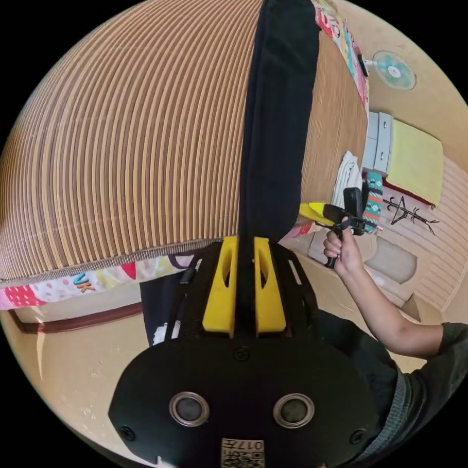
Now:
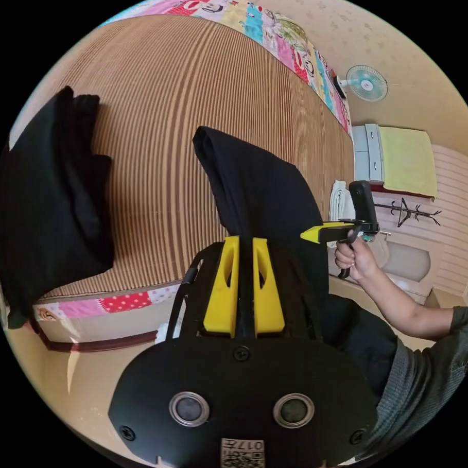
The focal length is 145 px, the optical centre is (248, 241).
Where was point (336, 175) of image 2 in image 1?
[349, 146]
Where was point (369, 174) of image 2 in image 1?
[374, 163]
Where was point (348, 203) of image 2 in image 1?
[357, 183]
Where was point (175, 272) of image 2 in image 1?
[54, 253]
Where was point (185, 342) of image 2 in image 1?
on the gripper
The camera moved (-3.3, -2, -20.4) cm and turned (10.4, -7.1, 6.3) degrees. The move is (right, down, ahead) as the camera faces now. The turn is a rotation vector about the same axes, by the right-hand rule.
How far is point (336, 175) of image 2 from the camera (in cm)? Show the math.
Match in image 1: (349, 146)
Lens distortion: too large to triangulate
Depth ≈ 72.8 cm
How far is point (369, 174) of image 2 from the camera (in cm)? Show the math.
Match in image 1: (374, 163)
Lens distortion: too large to triangulate
Depth ≈ 130.7 cm
